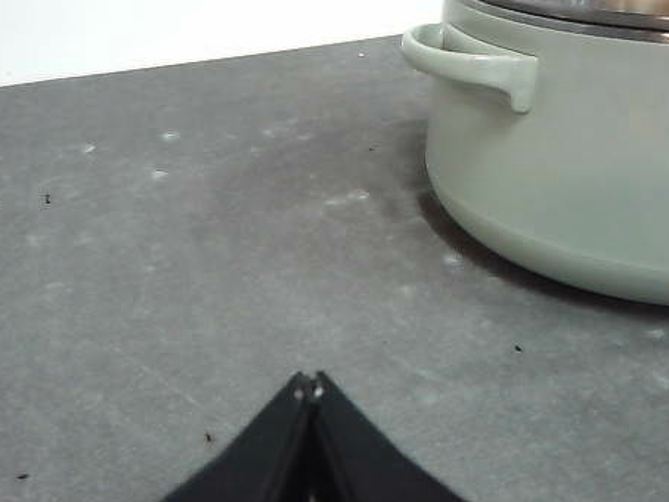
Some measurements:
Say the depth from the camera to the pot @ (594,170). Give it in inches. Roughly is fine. 11 inches
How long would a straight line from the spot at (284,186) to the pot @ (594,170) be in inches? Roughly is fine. 9 inches
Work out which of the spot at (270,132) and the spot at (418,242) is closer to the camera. The spot at (418,242)
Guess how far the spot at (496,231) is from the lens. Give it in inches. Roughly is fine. 13 inches
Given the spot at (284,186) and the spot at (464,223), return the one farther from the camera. The spot at (284,186)
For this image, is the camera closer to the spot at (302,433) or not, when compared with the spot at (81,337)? Yes
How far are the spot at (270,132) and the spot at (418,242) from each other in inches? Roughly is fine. 8 inches
